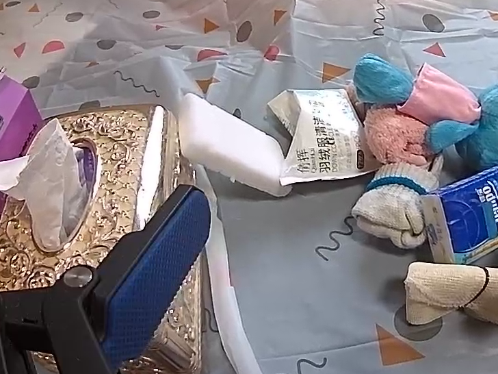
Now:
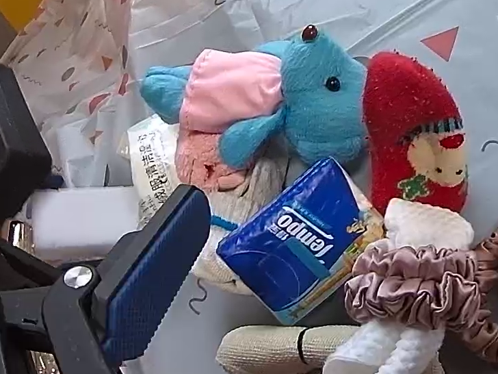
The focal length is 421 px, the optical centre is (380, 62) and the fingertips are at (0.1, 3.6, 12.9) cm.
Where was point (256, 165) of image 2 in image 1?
[439, 155]
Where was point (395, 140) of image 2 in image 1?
out of view
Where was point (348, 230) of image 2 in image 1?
out of view
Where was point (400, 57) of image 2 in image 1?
out of view
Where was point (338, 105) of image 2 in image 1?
out of view
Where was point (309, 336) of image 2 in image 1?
[492, 272]
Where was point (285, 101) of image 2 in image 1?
[483, 120]
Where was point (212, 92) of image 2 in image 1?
[437, 92]
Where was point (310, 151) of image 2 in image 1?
[490, 158]
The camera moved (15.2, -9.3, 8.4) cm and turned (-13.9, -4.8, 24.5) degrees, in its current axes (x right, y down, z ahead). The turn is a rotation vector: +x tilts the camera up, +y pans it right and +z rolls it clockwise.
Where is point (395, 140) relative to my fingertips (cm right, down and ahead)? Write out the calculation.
Match in image 1: out of view, so can't triangulate
Depth by eye ≈ 18.5 cm
Right of the camera = (x − centre x) × depth ÷ focal length = (395 − 380) × 18.5 ÷ 421 = 0.7 cm
Down from the camera = (y − centre y) × depth ÷ focal length = (140 − 62) × 18.5 ÷ 421 = 3.4 cm
From the fingertips = (right, down, depth) − fingertips = (0.7, 3.4, 18.5) − (0.1, 3.6, 12.9) = (0.6, -0.2, 5.6) cm
Between the fingers? no
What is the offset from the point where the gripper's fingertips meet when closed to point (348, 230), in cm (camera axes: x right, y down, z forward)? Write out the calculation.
Match in image 1: out of view, so can't triangulate
Depth by eye ≈ 18.9 cm
Right of the camera ≈ -1.5 cm
Down from the camera ≈ 8.0 cm
From the fingertips = (right, down, depth) − fingertips = (-1.5, 8.0, 18.9) − (0.1, 3.6, 12.9) = (-1.6, 4.4, 6.0) cm
Between the fingers? no
